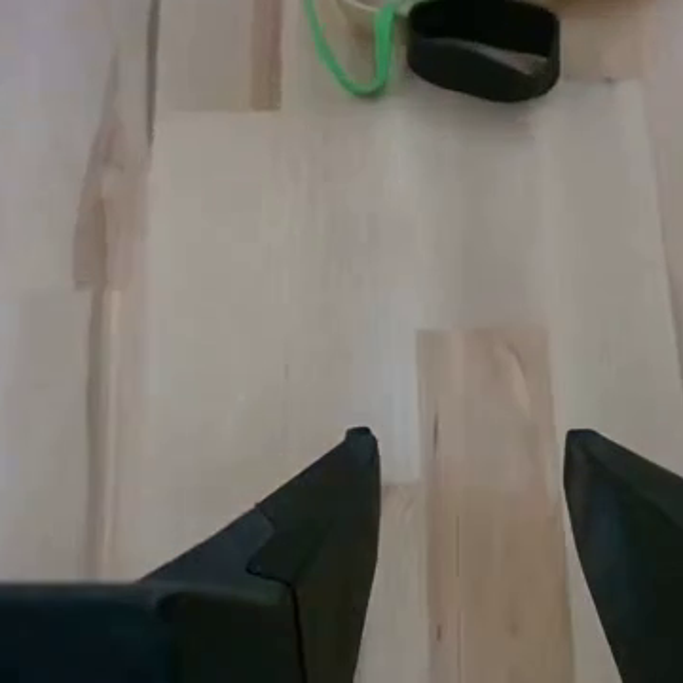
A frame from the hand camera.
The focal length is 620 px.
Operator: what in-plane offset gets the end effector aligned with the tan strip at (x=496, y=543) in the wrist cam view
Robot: right 13 millimetres and down 65 millimetres
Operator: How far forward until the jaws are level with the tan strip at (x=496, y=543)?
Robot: 59 millimetres
